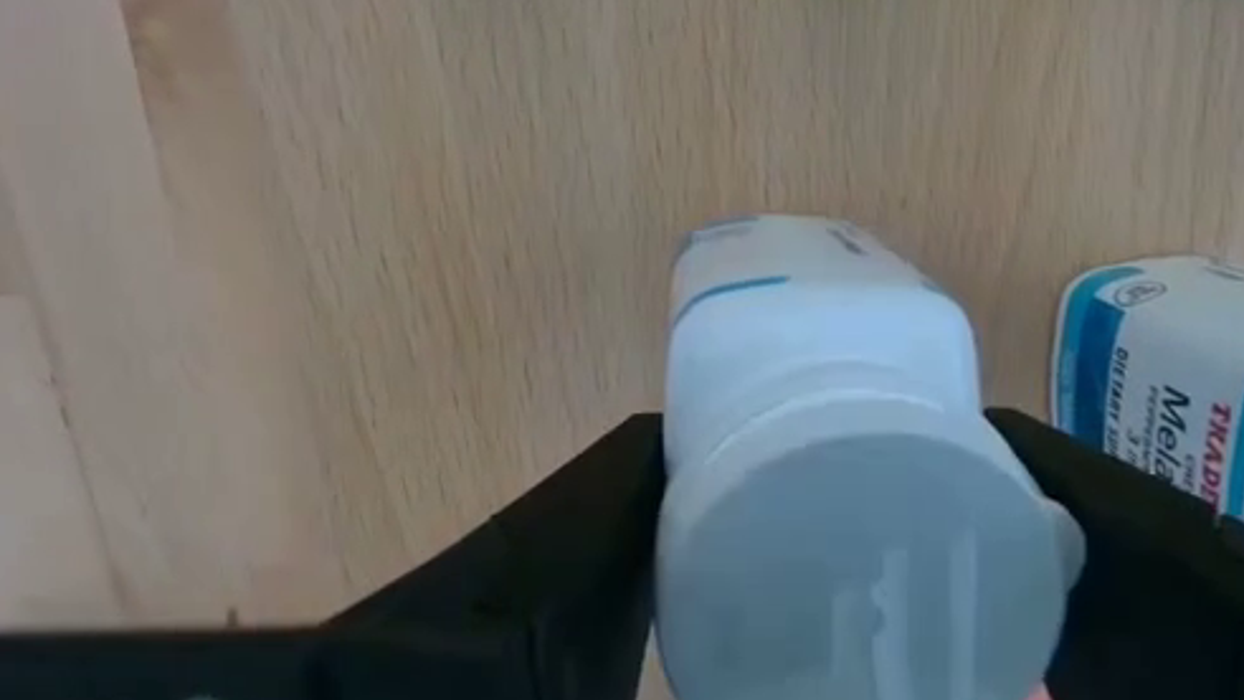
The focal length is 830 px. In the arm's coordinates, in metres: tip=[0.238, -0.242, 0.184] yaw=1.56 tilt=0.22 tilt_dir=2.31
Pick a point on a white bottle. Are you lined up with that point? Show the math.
White bottle: pixel (872, 554)
Spot straight below the gripper: (825, 462)
Error right in the picture ≈ -0.005 m (as if seen from straight overhead; perspective puts the point's pixel right of the landing spot)
Error up in the picture ≈ 0.006 m (as if seen from straight overhead; perspective puts the point's pixel below the landing spot)
Picture right, in the arm's axes = (cos(yaw), sin(yaw)) = (cos(1.56), sin(1.56)) = (0.011, 1.000)
Picture up, in the arm's axes = (-sin(yaw), cos(yaw)) = (-1.000, 0.011)
Move = error right * picture right + error up * picture up = -0.005 * (0.011, 1.000) + 0.006 * (-1.000, 0.011) = (-0.006, -0.005) m
Target = tip + move = (0.238, -0.242) + (-0.006, -0.005) = (0.232, -0.247) m
Distance to move = sqrt((-0.006)^2 + (-0.005)^2) = 0.008 m
Lined up (within 0.02 m)? 0.008 < 0.02, so yes
